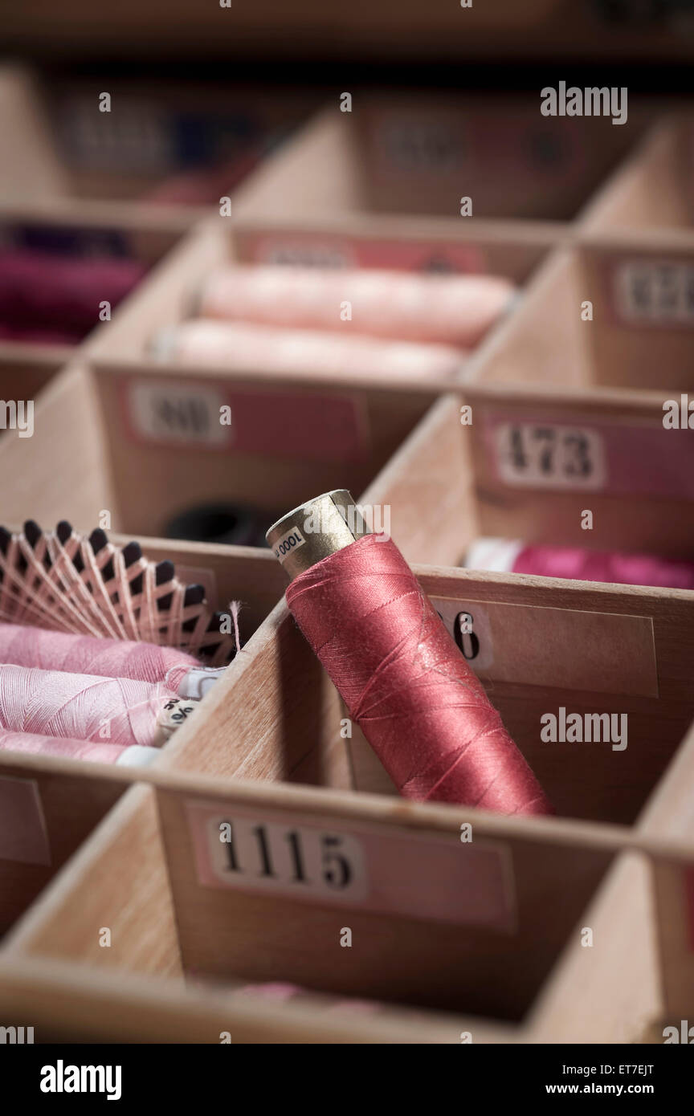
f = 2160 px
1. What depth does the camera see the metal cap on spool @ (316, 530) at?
Estimated at 34.0 centimetres.
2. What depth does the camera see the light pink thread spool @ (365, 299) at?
Estimated at 46.8 centimetres.
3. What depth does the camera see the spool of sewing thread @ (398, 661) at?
Estimated at 33.7 centimetres.
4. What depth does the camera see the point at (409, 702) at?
Estimated at 33.6 centimetres.
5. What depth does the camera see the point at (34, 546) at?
Estimated at 36.8 centimetres.
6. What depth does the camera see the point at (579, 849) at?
Estimated at 30.4 centimetres.
